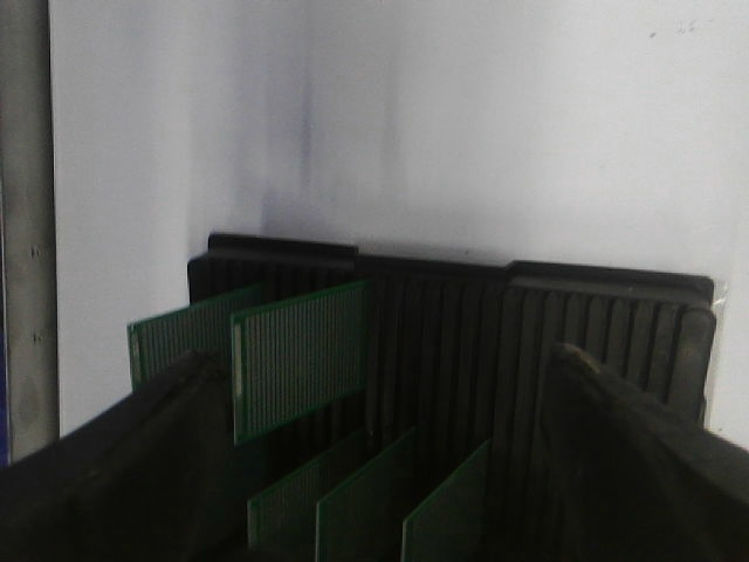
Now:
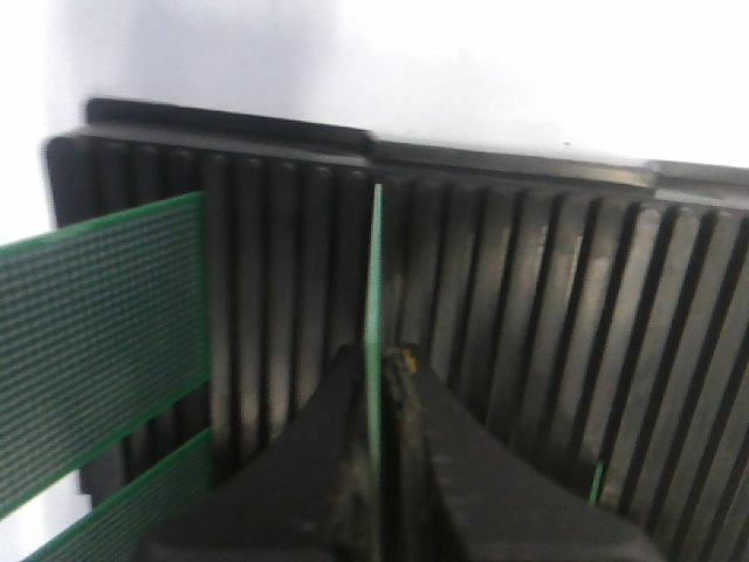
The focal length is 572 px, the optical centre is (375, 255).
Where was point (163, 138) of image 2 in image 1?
[245, 258]
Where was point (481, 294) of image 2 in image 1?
[408, 337]
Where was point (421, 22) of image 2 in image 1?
[381, 190]
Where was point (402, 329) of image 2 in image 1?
[368, 358]
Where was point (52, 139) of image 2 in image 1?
[191, 261]
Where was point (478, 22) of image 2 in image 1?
[411, 189]
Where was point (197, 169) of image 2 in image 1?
[261, 273]
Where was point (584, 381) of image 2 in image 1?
[470, 388]
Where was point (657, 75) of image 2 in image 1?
[510, 214]
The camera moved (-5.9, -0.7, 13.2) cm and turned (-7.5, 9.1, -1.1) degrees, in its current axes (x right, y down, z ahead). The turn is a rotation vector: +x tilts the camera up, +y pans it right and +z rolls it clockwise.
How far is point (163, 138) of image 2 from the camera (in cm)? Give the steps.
Same point in image 1: (245, 258)
Lens distortion: small
Without the rotation = (245, 258) rotated by (7.5, -9.1, 1.1) degrees = (144, 177)
Shift in y = 177 - 138 = 39 px
Pixels from centre = 177 - 255 = -78 px
Depth = (focal length * move down - pixels from centre * move ahead) / shift = (572 * (-0.7) - (-78) * 13.2) / 39 = (-400.4 - (-1029.6)) / 39 = 629.2 / 39 = 16.1 cm
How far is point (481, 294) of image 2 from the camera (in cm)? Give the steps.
Same point in image 1: (408, 337)
Lens distortion: small
Without the rotation = (408, 337) rotated by (7.5, -9.1, 1.1) degrees = (316, 261)
Shift in x = 316 - 481 = -165 px
Pixels from centre = 316 - 375 = -59 px
Depth = (focal length * move right - pixels from centre * move ahead) / shift = (572 * (-5.9) - (-59) * 13.2) / (-165) = (-3374.8 - (-778.8)) / (-165) = -2596 / (-165) = 15.7 cm
